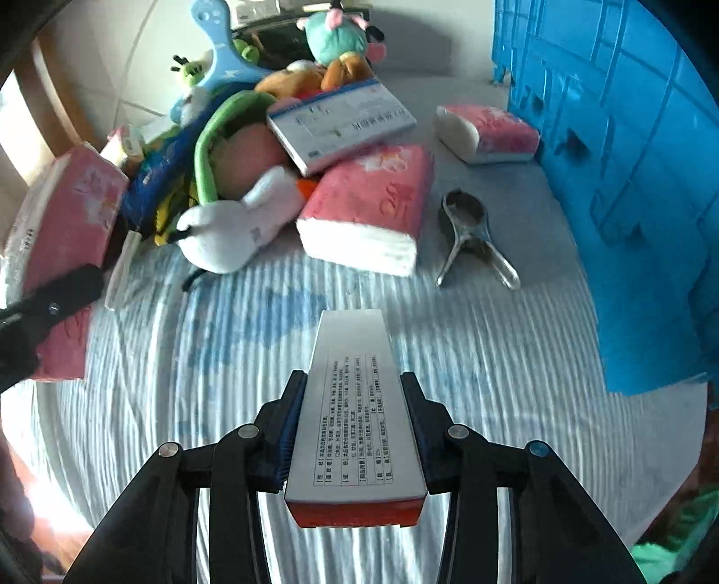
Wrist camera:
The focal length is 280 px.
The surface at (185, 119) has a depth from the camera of 272 millimetres.
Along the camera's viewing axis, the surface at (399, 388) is 102 millimetres out.
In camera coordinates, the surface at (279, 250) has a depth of 237 millimetres.
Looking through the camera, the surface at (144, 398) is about 180 millimetres away.
